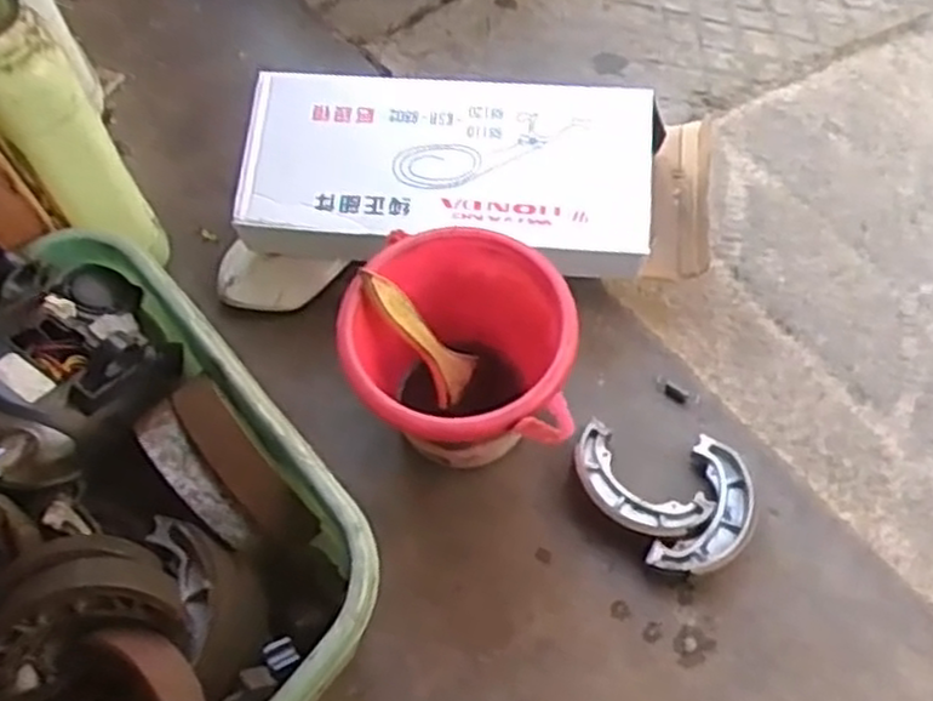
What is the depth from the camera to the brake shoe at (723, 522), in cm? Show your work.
Opposite edges: (725, 444), (670, 571)
Real span parallel to the image plane ≈ 9.7 cm
Span in the image = √((725 - 670)² + (571 - 444)²) = 138 px
Focal length ≈ 880 px
Depth = focal length × real span / span in the image = 880 × 9.7 / 138 = 61.9 cm
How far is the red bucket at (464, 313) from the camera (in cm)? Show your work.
Opposite edges: (336, 348), (578, 348)
Real span parallel to the image plane ≈ 16.9 cm
Span in the image = 578 - 336 = 242 px
Depth = focal length × real span / span in the image = 880 × 16.9 / 242 = 61.5 cm
